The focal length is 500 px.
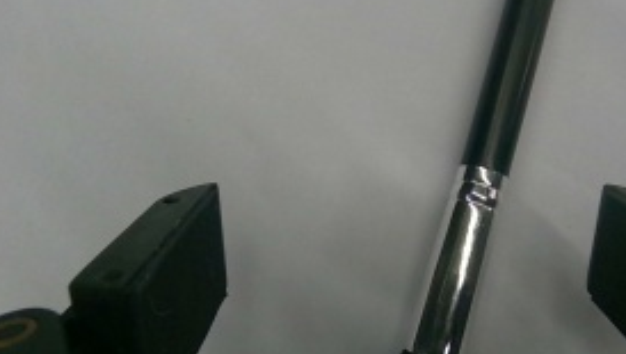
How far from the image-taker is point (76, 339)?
6.7cm

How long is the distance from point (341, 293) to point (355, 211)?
2.1 cm

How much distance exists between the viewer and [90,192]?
5.73 inches

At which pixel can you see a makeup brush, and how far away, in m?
[471,250], 0.119 m

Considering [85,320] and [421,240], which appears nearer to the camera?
[85,320]

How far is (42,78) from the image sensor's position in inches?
6.08

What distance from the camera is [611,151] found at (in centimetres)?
11.9

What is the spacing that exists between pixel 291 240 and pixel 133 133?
0.055 metres

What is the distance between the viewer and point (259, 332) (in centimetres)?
13.0

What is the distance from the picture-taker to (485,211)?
0.398ft

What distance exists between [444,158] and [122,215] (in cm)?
8.9

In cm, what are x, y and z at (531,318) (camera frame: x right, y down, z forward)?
(5.4, 3.5, 11.7)

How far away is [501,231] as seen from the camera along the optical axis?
121 mm

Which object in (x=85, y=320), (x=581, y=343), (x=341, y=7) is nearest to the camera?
(x=85, y=320)

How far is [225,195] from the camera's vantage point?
13.7 centimetres

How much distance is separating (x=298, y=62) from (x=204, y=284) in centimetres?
7.3

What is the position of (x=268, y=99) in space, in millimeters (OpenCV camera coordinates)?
(-12, -21, 139)

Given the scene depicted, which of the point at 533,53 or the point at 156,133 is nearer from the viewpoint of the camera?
the point at 533,53
